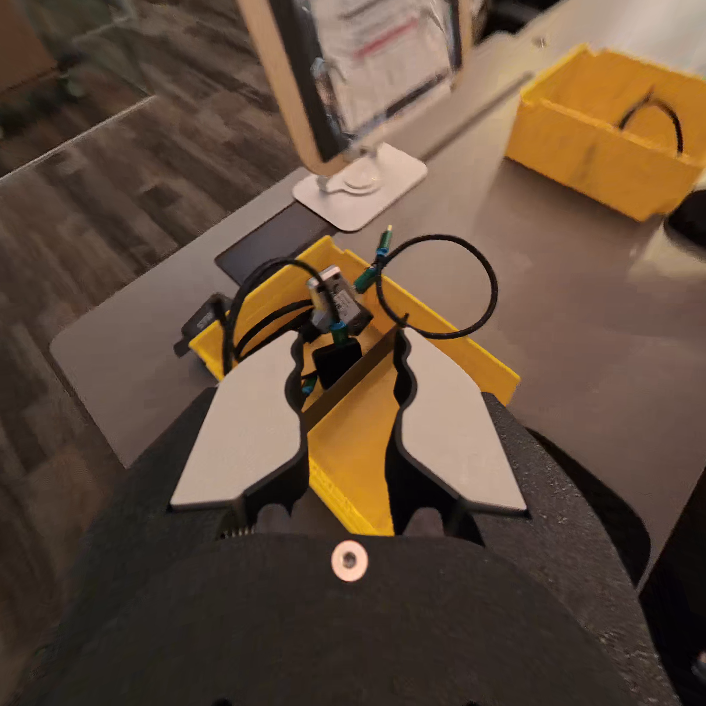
depth of point x=332, y=215: 52.5 cm.
deeper object, point x=365, y=12 vs point x=568, y=150: Point x=568, y=150.
camera range to point x=407, y=379: 9.8 cm.
